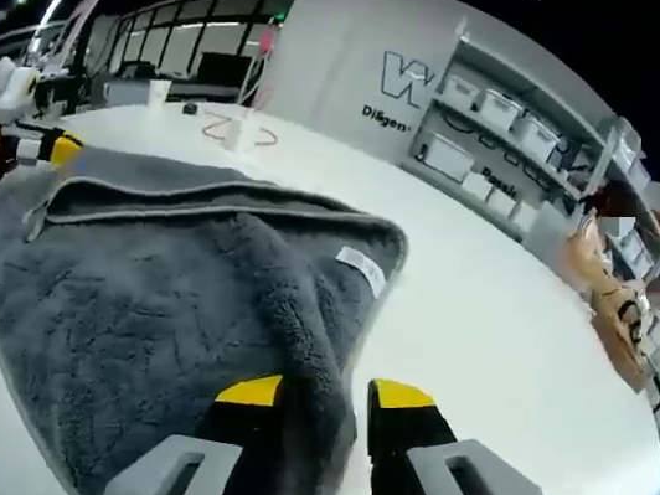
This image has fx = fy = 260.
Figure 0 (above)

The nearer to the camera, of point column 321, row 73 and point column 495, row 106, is point column 495, row 106.
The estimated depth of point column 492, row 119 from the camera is 147 cm.
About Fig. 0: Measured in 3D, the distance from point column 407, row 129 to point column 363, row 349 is 250 cm.
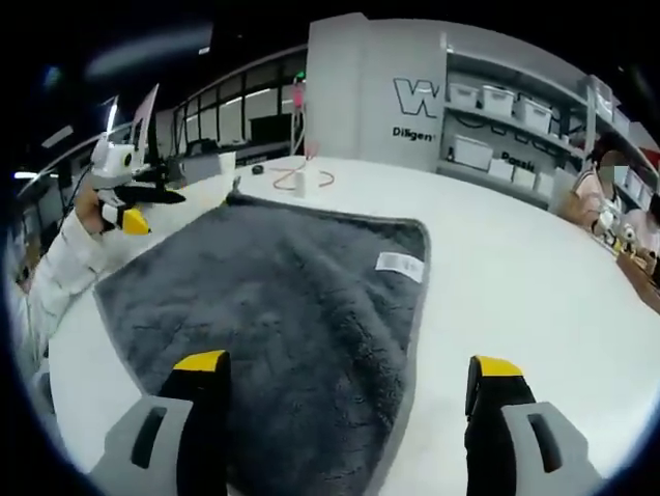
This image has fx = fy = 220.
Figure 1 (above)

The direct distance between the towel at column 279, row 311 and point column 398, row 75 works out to 276 cm.
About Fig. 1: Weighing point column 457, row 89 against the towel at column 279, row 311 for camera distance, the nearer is the towel at column 279, row 311.
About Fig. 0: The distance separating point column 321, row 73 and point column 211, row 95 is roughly 108 cm.
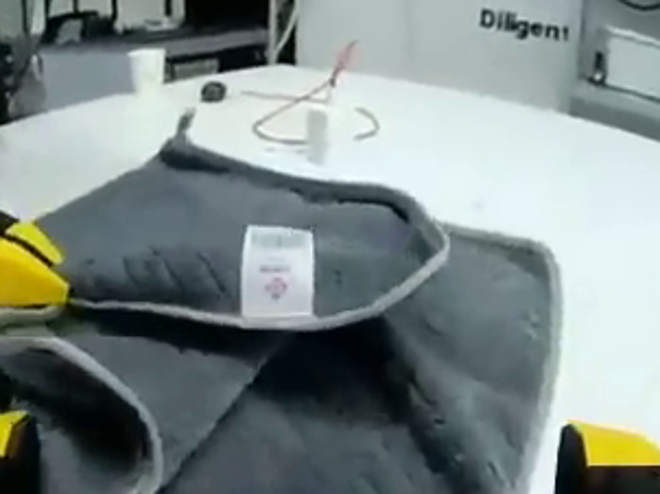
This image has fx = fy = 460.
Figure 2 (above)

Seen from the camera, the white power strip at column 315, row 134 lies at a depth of 45 cm.
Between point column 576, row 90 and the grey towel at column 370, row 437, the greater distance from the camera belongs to point column 576, row 90.
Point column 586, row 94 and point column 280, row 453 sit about 207 cm from each other.
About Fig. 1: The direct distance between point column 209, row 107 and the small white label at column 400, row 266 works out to 550 cm.
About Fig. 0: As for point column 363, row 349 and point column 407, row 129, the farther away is point column 407, row 129.
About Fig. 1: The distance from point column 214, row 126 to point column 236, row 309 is 524 cm.
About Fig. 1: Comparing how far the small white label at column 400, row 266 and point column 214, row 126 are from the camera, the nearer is the small white label at column 400, row 266.
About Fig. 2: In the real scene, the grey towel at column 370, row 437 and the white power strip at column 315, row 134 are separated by 34 cm, point to point.
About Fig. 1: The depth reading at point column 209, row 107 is 367 cm.
